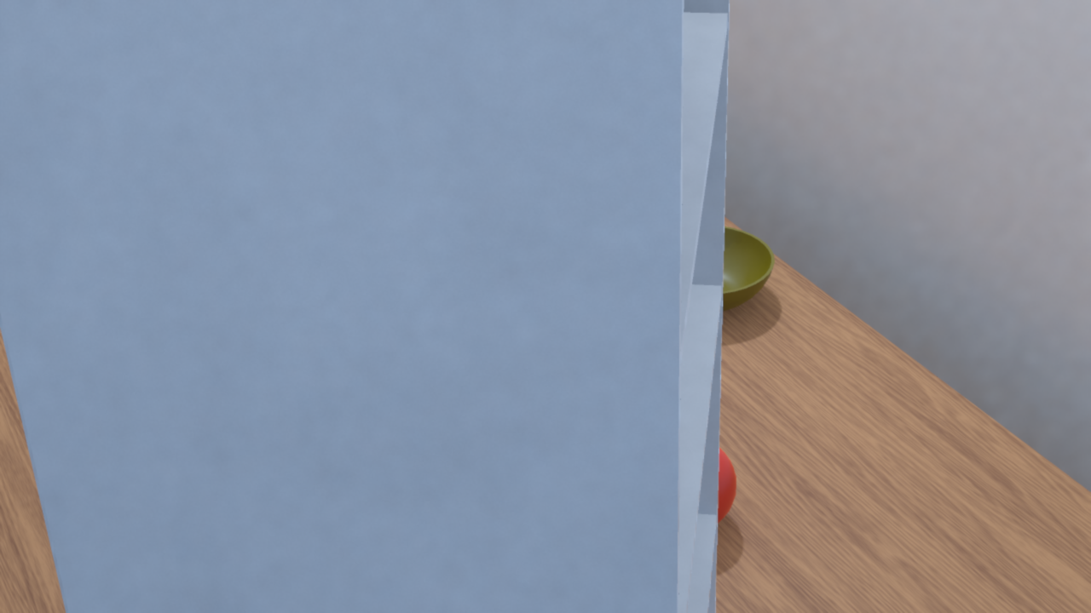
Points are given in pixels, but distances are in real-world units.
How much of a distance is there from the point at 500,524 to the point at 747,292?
951 mm

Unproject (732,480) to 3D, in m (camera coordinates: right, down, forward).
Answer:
(0.144, 0.134, 1.343)

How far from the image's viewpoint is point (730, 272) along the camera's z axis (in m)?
1.692

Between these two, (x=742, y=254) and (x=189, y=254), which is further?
(x=742, y=254)

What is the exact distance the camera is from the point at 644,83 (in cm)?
57.7

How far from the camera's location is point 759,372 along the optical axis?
1.556 metres

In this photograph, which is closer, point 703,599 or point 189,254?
point 189,254

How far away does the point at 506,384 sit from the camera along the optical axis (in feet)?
2.127

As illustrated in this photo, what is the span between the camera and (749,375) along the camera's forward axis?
1553mm

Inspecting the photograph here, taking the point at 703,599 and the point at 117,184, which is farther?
the point at 703,599

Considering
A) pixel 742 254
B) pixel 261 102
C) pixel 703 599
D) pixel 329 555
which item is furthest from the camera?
pixel 742 254

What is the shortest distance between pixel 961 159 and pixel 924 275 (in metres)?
0.148

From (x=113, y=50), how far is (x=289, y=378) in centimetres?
14.1

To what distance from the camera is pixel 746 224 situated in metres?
2.014

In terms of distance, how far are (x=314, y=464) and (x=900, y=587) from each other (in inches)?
28.78

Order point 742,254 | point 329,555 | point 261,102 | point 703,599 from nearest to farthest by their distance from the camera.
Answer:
point 261,102 < point 329,555 < point 703,599 < point 742,254

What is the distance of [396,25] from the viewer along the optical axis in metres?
0.579

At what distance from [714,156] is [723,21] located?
8.6 centimetres

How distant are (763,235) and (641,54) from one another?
56.31 inches

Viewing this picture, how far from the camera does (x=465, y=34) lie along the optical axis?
57.7 cm

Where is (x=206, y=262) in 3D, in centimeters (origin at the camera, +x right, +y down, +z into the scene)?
(-12.4, -1.6, 63.9)

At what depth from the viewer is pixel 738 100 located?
1955 millimetres

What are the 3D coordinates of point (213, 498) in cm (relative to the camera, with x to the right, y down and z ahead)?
(-13.3, 7.7, 69.7)
